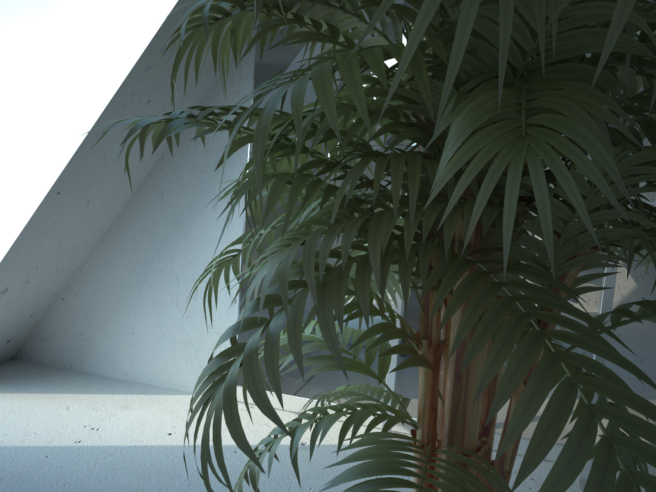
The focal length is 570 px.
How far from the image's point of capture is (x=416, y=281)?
70 centimetres

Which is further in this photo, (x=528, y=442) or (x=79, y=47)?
(x=528, y=442)

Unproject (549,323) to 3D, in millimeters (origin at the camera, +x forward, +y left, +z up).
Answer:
(638, -249, -87)

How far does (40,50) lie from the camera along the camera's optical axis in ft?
5.67

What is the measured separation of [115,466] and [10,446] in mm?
339

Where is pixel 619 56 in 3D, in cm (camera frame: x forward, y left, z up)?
(68, -35, 23)

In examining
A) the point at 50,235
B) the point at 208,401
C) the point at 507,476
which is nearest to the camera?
the point at 208,401

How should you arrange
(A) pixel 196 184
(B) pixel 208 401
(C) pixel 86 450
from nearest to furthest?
(B) pixel 208 401 < (C) pixel 86 450 < (A) pixel 196 184

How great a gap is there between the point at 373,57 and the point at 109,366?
2.14m

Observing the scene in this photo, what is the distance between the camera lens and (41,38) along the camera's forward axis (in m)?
1.72

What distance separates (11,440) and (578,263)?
172 cm

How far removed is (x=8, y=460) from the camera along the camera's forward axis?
158cm

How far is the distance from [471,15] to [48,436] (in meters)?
1.85

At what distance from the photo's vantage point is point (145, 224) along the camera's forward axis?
85.7 inches

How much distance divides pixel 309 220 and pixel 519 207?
0.21 m

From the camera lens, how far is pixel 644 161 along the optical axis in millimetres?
498

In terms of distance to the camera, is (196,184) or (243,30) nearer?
(243,30)

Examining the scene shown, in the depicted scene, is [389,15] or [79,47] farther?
[79,47]

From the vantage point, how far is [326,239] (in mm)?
526

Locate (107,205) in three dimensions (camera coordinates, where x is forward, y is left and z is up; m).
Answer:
(2.09, 0.81, 0.15)

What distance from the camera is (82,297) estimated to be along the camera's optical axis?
2.28 meters

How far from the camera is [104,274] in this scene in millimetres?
2247

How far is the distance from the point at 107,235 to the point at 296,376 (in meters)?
0.93
